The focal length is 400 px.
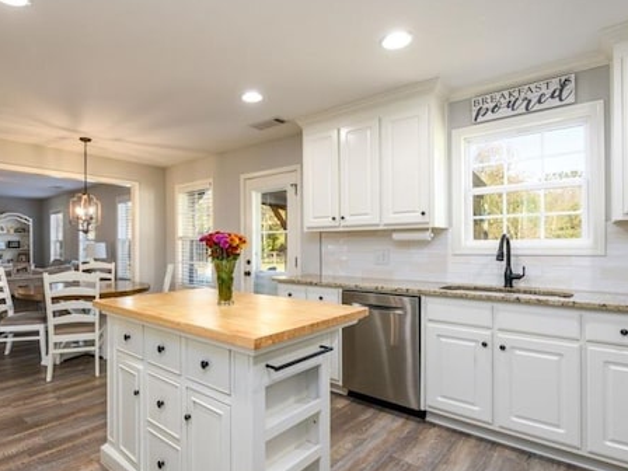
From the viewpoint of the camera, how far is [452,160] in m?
3.39

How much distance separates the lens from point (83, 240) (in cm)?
778

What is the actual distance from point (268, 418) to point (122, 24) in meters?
2.16

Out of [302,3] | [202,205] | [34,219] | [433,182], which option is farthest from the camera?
[34,219]

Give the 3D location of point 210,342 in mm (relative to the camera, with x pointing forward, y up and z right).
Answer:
(1504, -420, -408)

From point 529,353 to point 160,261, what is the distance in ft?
15.8

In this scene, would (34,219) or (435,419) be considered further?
(34,219)

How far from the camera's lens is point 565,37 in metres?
2.59

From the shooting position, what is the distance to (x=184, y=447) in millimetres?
1615

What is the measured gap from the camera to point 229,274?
204cm

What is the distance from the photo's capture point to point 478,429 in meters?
2.71

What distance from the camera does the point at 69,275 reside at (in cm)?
340

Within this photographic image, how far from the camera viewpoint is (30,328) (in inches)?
140

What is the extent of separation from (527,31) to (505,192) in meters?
1.17

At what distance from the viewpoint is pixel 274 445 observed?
164 centimetres

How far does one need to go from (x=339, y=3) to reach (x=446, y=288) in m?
2.05

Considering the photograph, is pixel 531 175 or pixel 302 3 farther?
pixel 531 175

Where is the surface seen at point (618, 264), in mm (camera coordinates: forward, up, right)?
(2792, -187, 1886)

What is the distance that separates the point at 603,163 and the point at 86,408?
394 cm

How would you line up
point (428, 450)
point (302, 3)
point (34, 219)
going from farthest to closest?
1. point (34, 219)
2. point (428, 450)
3. point (302, 3)

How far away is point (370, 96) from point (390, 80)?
0.29 m

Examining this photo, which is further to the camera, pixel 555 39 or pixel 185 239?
pixel 185 239

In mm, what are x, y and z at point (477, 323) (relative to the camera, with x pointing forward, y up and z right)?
(2661, -557, 1005)
